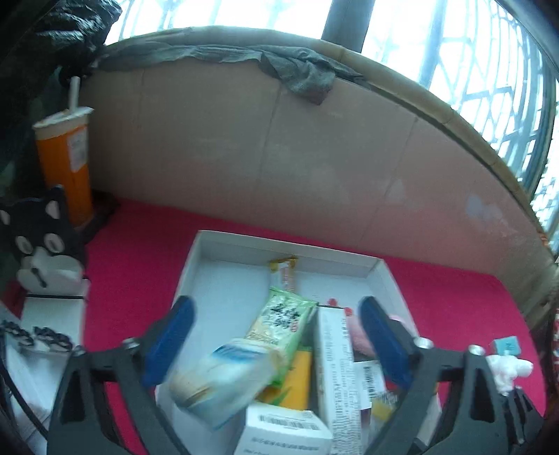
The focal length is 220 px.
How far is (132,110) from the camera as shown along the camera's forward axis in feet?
0.726

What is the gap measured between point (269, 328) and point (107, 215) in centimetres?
27.8

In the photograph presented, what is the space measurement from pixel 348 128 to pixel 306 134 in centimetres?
5.8

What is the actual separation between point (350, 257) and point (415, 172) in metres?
0.176

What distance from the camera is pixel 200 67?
7.77 inches

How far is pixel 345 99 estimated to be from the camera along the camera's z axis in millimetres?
225

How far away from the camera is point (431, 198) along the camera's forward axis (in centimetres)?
30.4

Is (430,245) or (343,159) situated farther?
(430,245)

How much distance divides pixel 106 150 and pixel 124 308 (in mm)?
264

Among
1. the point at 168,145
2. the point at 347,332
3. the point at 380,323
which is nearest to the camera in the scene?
the point at 380,323

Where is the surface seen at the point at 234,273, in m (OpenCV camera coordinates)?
(-0.051, 0.043, 0.254)

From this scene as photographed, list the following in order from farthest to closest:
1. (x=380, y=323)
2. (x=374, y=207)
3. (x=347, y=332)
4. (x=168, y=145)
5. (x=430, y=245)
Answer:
(x=430, y=245), (x=374, y=207), (x=168, y=145), (x=347, y=332), (x=380, y=323)

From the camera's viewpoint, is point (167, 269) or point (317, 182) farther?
point (317, 182)

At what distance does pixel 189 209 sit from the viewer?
0.325m

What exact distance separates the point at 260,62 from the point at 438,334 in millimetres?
456

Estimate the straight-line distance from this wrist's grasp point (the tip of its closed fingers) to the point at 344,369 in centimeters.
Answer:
9.3

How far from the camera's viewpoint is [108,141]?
0.244m

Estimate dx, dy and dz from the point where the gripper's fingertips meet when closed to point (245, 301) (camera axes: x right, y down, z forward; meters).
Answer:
(-0.034, 0.036, 0.099)

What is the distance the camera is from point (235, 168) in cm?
28.8

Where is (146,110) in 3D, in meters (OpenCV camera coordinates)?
(-0.185, -0.181, 0.225)

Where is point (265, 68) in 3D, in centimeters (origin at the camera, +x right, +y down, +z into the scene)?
(-1.4, -20.2, 20.0)

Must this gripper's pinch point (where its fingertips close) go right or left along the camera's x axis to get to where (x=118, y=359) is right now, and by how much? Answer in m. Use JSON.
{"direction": "left", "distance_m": 0.059}

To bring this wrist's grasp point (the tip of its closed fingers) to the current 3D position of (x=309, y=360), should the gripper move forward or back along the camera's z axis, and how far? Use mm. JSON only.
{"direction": "forward", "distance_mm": 31}

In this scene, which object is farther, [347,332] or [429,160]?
[429,160]

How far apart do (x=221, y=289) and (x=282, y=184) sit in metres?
0.166

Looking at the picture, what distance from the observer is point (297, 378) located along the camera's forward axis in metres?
0.146

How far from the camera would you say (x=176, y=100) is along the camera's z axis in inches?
8.76
